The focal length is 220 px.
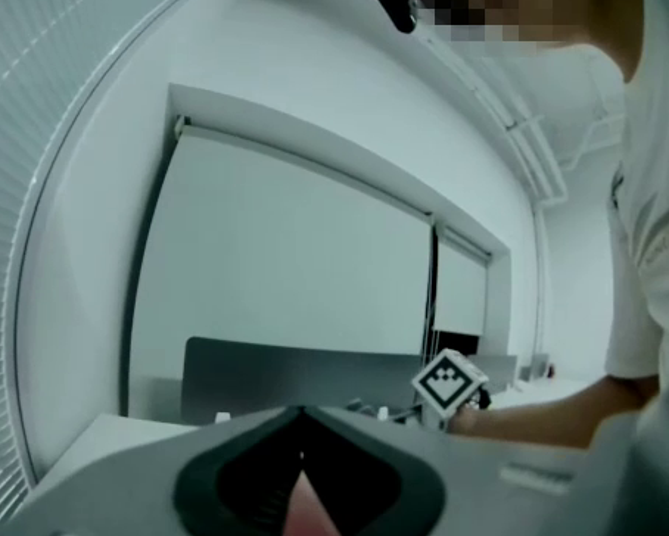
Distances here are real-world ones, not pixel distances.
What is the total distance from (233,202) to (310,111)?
485 mm

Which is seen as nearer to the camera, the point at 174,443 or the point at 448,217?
the point at 174,443

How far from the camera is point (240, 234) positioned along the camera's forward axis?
73.3 centimetres

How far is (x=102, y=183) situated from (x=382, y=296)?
42.87 inches

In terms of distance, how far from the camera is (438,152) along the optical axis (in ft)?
4.224

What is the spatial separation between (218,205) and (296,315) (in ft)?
1.611

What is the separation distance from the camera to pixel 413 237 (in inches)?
48.84

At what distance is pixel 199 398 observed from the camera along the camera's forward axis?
429 mm

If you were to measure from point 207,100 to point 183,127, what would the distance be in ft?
0.435

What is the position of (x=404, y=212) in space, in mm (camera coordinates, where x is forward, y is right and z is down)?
(1227, 384, -304)

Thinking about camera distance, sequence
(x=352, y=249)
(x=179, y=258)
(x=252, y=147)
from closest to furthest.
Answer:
(x=179, y=258) < (x=252, y=147) < (x=352, y=249)

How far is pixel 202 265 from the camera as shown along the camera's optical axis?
64.7 cm

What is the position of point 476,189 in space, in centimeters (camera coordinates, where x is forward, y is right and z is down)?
(151.2, 103.1, -58.2)

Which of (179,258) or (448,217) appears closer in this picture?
(179,258)

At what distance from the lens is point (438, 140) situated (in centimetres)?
132.2

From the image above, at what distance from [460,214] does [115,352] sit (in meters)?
1.843

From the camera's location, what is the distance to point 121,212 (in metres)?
0.449

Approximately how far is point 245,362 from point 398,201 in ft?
3.605

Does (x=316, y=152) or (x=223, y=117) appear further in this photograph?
(x=316, y=152)

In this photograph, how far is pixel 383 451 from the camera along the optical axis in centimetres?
5.9

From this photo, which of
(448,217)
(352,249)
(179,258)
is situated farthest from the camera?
(448,217)

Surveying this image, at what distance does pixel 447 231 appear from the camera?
4.995 ft

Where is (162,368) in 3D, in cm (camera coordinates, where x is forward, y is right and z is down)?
(52.5, -53.7, 31.2)
